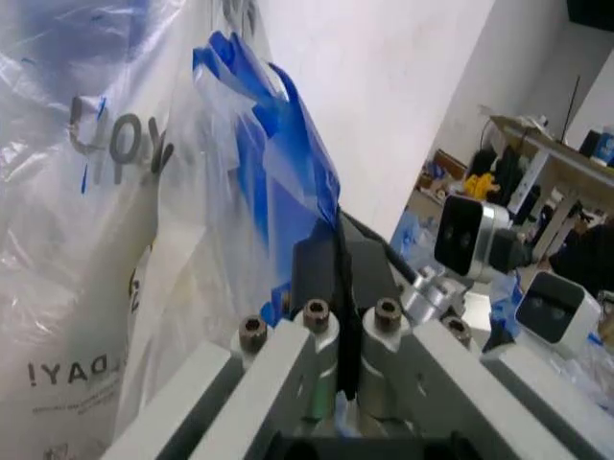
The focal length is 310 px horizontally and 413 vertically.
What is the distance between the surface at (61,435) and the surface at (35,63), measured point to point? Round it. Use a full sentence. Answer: The 3D distance between the surface at (61,435) and the surface at (35,63) comes to 20 cm.
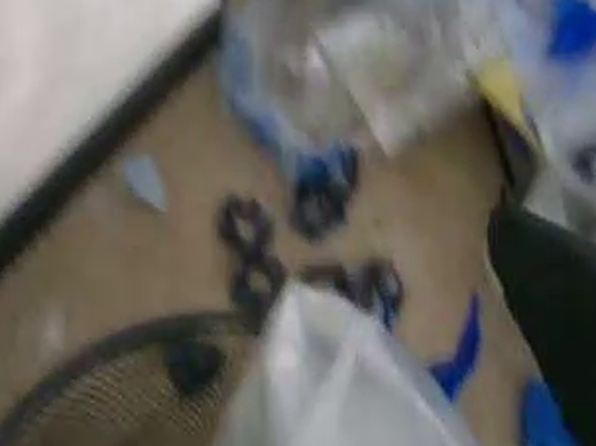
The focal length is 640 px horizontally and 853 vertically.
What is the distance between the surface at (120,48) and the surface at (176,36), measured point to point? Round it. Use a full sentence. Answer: The 3D distance between the surface at (120,48) and the surface at (176,36) comes to 10 cm.
